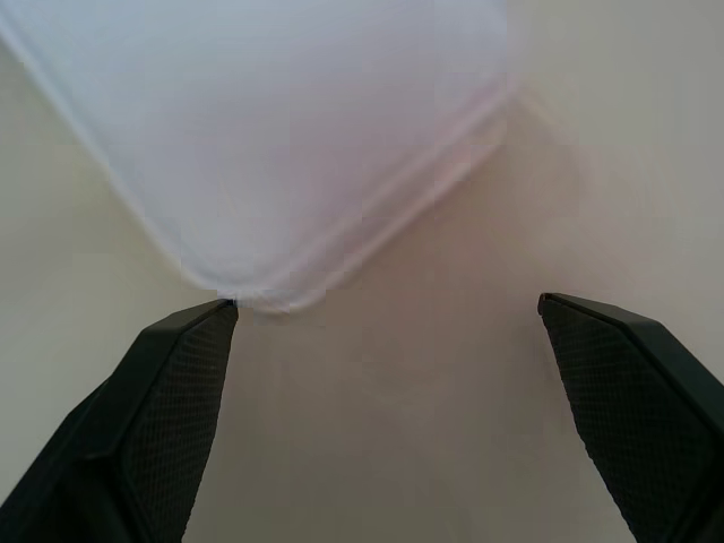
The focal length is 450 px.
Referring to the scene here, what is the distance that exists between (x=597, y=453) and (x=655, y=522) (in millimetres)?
14

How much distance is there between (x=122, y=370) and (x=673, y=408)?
77mm

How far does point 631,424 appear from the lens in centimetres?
6.8

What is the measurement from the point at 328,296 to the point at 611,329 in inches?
2.28

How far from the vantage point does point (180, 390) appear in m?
0.069

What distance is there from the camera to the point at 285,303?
0.335 feet

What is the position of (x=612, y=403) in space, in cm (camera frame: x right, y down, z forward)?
(4.2, 2.2, 7.2)

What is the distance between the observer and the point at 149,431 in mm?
60

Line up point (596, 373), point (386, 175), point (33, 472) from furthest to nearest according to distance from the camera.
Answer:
point (386, 175), point (596, 373), point (33, 472)

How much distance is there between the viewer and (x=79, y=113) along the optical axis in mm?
116

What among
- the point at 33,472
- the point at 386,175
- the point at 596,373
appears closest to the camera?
the point at 33,472

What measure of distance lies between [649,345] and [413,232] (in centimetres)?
5.6

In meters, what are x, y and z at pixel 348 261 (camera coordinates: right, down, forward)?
(-0.002, -0.002, 0.107)

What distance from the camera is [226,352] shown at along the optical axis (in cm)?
9.4

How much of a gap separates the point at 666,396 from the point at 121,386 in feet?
0.249

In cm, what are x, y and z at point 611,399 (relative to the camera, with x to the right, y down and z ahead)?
(4.2, 2.1, 7.3)

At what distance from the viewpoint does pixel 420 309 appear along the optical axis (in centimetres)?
10.4

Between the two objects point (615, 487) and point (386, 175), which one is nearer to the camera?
point (615, 487)

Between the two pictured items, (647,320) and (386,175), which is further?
(386,175)

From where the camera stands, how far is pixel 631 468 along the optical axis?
6.8 cm

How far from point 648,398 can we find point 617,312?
0.063 feet

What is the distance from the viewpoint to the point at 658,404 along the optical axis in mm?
62
